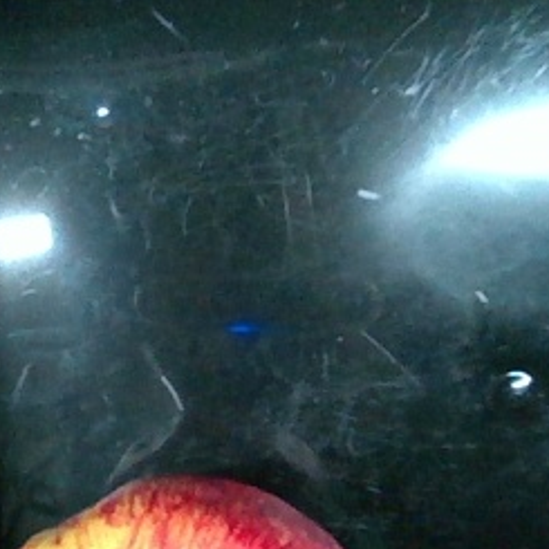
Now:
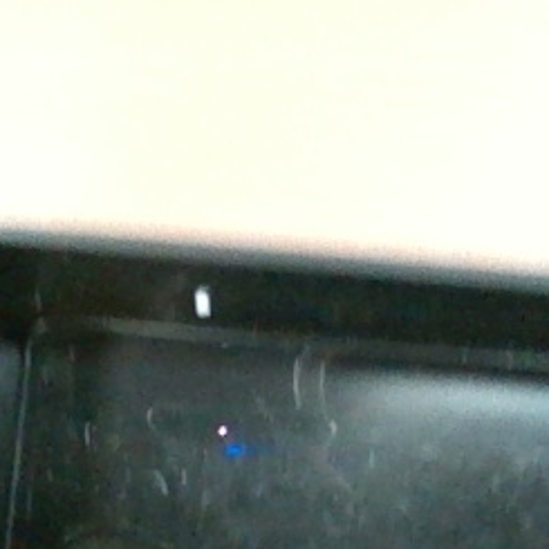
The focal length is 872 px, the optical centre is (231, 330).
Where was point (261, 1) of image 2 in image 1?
out of view
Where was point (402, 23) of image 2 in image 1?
out of view
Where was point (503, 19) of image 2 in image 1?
out of view
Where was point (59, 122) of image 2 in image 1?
out of view
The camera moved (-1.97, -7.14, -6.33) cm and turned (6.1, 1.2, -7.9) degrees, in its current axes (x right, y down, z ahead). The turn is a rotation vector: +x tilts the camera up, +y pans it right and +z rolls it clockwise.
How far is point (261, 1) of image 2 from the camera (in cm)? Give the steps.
Match in image 1: out of view, so can't triangulate
Depth by eye: about 28.3 cm
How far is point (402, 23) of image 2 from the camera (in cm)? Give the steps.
Match in image 1: out of view, so can't triangulate
Depth by eye: about 28.1 cm
